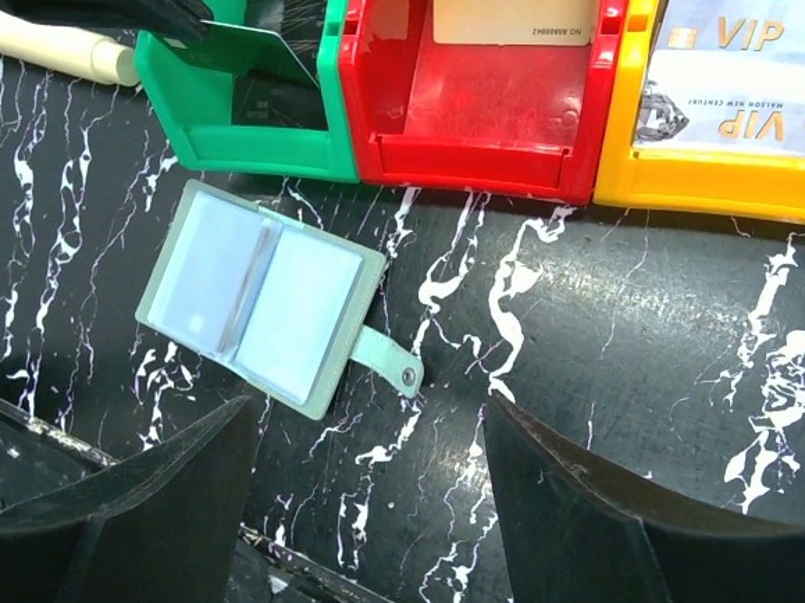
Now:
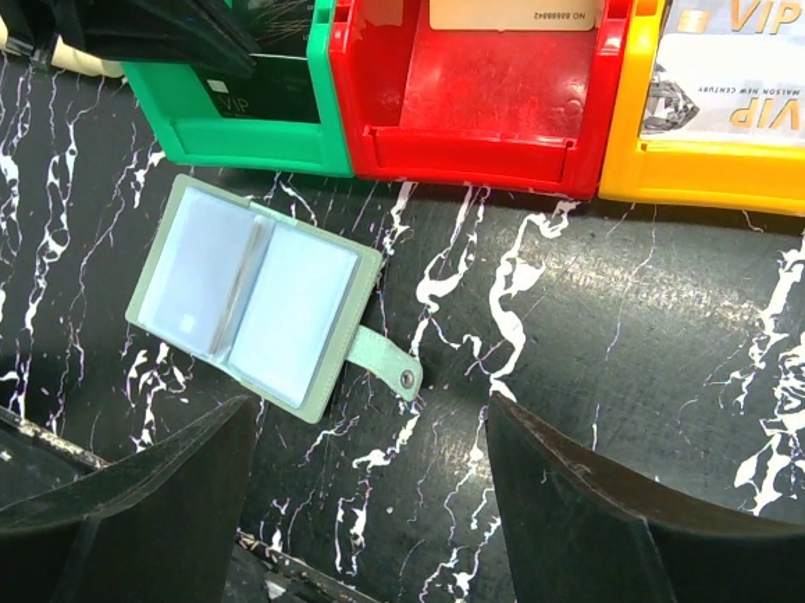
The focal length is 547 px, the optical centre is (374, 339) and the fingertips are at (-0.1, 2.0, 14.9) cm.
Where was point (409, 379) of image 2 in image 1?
[410, 376]
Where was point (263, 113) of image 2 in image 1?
[274, 121]
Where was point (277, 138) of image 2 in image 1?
[286, 144]
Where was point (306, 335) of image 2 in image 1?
[311, 334]
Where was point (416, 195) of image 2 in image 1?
[419, 200]
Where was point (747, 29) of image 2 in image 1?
[733, 46]
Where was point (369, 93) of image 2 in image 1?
[375, 103]
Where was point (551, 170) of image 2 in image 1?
[548, 176]
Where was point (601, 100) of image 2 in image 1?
[595, 111]
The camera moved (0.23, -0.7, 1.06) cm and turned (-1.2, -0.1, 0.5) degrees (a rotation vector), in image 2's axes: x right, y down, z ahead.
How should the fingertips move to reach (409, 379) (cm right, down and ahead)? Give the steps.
In image 1: (410, 376)
Lens distortion: small
Corrected for the turn = (410, 376) rotated by (1.2, 0.1, -0.5) degrees = (411, 364)
Shift in y = 364 - 379 = -15 px
Pixels from centre = 364 - 339 = 25 px
Depth = (focal length * move down - pixels from centre * move ahead) / shift = (547 * (-0.7) - 25 * 1.06) / (-15) = (-382.9 - 26.5) / (-15) = -409.4 / (-15) = 27.3 cm
Right of the camera = (x - centre x) * depth / focal length = (409 - 374) * 27.3 / 547 = 1.7 cm
Down from the camera = (y - centre y) * depth / focal length = (379 - 339) * 27.3 / 547 = 2.0 cm
Offset = (right, down, depth) - fingertips = (1.7, 2.0, 27.3) - (-0.1, 2.0, 14.9) = (1.8, 0.0, 12.4) cm
Between the fingers? no
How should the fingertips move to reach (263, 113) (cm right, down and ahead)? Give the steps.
In image 1: (274, 121)
Lens distortion: small
Corrected for the turn = (274, 121) rotated by (1.2, 0.1, -0.5) degrees = (272, 109)
Shift in x = 272 - 263 = 9 px, too small to triangulate
Depth by eye ~ 30.0 cm
Right of the camera = (x - centre x) * depth / focal length = (263 - 374) * 30.0 / 547 = -6.1 cm
Down from the camera = (y - centre y) * depth / focal length = (113 - 339) * 30.0 / 547 = -12.4 cm
Offset = (right, down, depth) - fingertips = (-6.1, -12.4, 30.0) - (-0.1, 2.0, 14.9) = (-6.0, -14.4, 15.1) cm
Between the fingers? no
